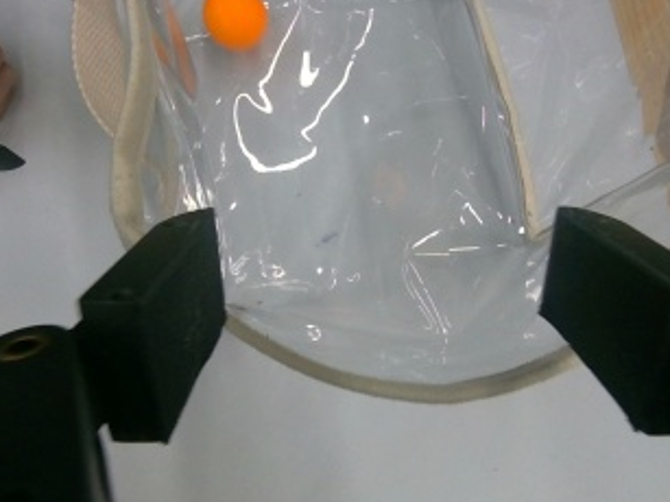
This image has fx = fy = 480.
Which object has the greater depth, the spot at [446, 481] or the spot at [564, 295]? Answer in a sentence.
The more distant is the spot at [446, 481].

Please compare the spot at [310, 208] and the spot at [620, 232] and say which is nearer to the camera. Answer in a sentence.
The spot at [620, 232] is in front.

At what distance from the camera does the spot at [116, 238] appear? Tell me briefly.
Somewhere near 322 mm.

